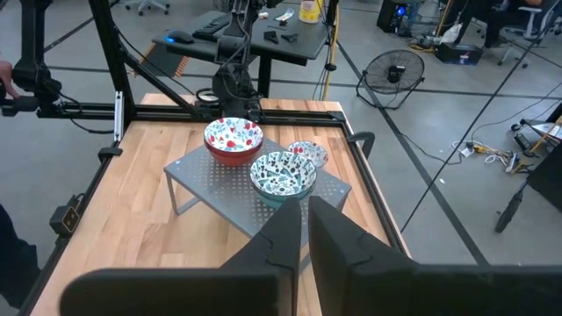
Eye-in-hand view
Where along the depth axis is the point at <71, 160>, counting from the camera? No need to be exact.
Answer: 179 cm
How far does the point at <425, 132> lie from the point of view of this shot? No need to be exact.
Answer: 260 cm
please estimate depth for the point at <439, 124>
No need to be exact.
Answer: 275 cm
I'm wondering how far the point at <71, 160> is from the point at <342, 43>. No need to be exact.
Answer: 366 cm
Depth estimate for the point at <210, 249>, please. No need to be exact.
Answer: 61 cm
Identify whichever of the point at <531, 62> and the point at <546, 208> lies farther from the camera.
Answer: The point at <531, 62>
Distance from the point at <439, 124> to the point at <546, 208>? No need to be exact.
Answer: 107 cm
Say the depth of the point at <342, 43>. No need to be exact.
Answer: 412 cm
